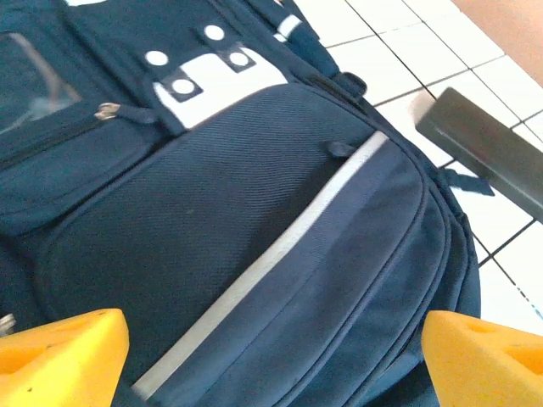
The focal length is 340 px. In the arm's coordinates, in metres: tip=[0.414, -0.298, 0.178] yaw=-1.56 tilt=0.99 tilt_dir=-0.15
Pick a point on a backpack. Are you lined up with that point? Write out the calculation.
Backpack: at (204, 181)
Spot straight below the gripper: (230, 357)
Offset right in the image: about -0.023 m
Offset up in the image: about 0.110 m
Image right, in the arm's axes = (cos(yaw), sin(yaw)) = (cos(-1.56), sin(-1.56)) = (0.011, -1.000)
Image up, in the arm's axes = (-sin(yaw), cos(yaw)) = (1.000, 0.011)
Move = offset right * image right + offset up * image up = -0.023 * (0.011, -1.000) + 0.110 * (1.000, 0.011) = (0.110, 0.024) m
Target = tip + move = (0.414, -0.298) + (0.110, 0.024) = (0.524, -0.274) m
Distance to move = sqrt(0.110^2 + 0.024^2) = 0.113 m
Lined up (within 0.02 m)? 0.113 >= 0.02, so no
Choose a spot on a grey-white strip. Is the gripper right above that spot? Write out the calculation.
Grey-white strip: at (157, 375)
Spot straight below the gripper: (230, 357)
Offset right in the image: about -0.036 m
Offset up in the image: about -0.009 m
Image right, in the arm's axes = (cos(yaw), sin(yaw)) = (cos(-1.56), sin(-1.56)) = (0.011, -1.000)
Image up, in the arm's axes = (-sin(yaw), cos(yaw)) = (1.000, 0.011)
Move = offset right * image right + offset up * image up = -0.036 * (0.011, -1.000) + (-0.009) * (1.000, 0.011) = (-0.009, 0.036) m
Target = tip + move = (0.414, -0.298) + (-0.009, 0.036) = (0.405, -0.262) m
Distance to move = sqrt((-0.009)^2 + 0.036^2) = 0.037 m
Lined up (within 0.02 m)? 0.037 >= 0.02, so no
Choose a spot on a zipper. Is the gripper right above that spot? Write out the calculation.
Zipper: at (108, 110)
Spot straight below the gripper: (230, 357)
Offset right in the image: about -0.096 m
Offset up in the image: about 0.159 m
Image right, in the arm's axes = (cos(yaw), sin(yaw)) = (cos(-1.56), sin(-1.56)) = (0.011, -1.000)
Image up, in the arm's axes = (-sin(yaw), cos(yaw)) = (1.000, 0.011)
Move = offset right * image right + offset up * image up = -0.096 * (0.011, -1.000) + 0.159 * (1.000, 0.011) = (0.158, 0.098) m
Target = tip + move = (0.414, -0.298) + (0.158, 0.098) = (0.572, -0.200) m
Distance to move = sqrt(0.158^2 + 0.098^2) = 0.186 m
Lined up (within 0.02 m)? 0.186 >= 0.02, so no
